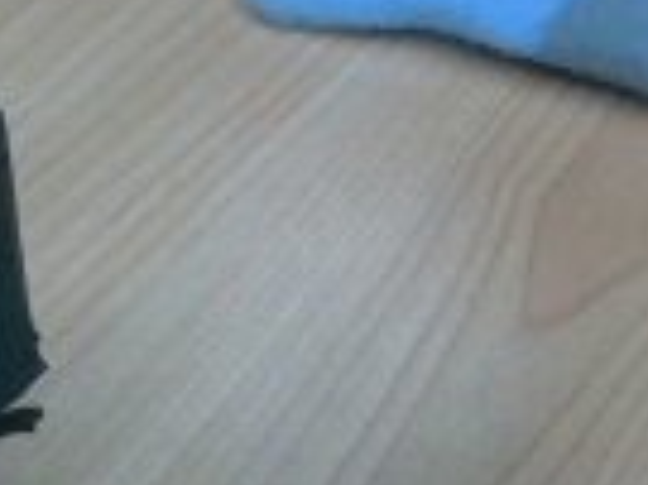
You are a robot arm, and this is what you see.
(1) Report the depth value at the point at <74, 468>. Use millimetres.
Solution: ~136 millimetres
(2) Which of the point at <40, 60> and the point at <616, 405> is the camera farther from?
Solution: the point at <40, 60>
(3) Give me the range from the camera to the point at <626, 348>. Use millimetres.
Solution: ~143 millimetres
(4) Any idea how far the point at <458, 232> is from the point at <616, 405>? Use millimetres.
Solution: ~35 millimetres
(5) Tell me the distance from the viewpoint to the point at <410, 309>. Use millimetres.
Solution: ~148 millimetres
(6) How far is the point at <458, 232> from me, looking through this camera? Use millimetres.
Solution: ~157 millimetres
